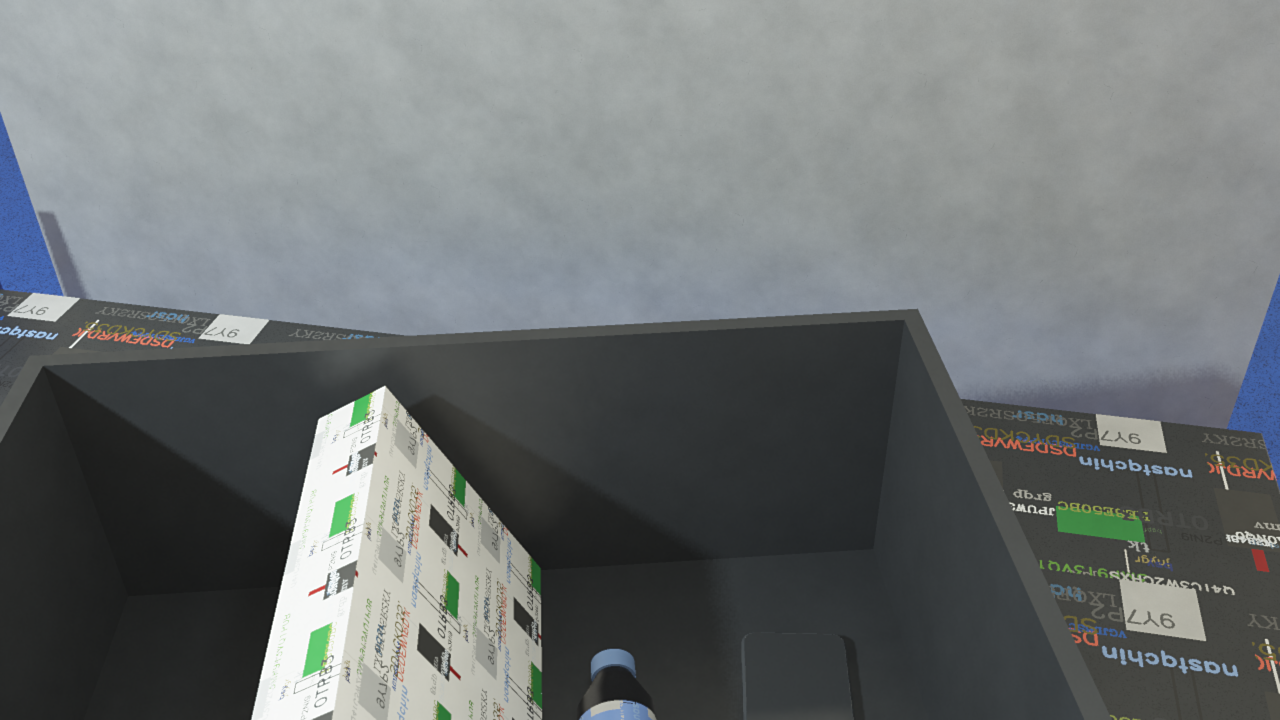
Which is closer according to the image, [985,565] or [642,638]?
[985,565]

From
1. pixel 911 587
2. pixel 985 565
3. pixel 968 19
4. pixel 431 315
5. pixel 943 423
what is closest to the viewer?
pixel 985 565

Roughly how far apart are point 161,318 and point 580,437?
591 mm

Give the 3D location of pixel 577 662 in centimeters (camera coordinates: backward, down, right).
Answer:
(-87.1, 21.6, -4.5)

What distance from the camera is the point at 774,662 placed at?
0.86 m

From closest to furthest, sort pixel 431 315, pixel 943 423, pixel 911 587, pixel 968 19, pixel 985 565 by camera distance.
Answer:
pixel 985 565, pixel 943 423, pixel 911 587, pixel 968 19, pixel 431 315

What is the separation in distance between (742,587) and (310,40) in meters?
0.67

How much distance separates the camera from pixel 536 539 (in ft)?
3.04

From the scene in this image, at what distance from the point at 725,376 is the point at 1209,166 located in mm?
519

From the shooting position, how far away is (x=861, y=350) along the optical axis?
2.771 feet

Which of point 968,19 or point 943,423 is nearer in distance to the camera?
point 943,423

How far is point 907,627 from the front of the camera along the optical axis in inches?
34.18

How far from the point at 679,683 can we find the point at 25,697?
0.42 metres

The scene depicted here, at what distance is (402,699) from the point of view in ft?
2.15

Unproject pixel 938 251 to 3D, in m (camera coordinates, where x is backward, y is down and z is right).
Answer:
(-1.167, -0.104, 0.286)

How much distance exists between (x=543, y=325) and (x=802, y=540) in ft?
1.54

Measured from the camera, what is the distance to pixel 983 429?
42.60 inches

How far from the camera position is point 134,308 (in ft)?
4.14

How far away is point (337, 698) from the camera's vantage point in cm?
59.9

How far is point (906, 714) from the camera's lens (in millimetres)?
830

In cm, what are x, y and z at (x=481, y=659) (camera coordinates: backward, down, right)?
(-75.9, 18.6, -9.9)

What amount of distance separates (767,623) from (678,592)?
72mm
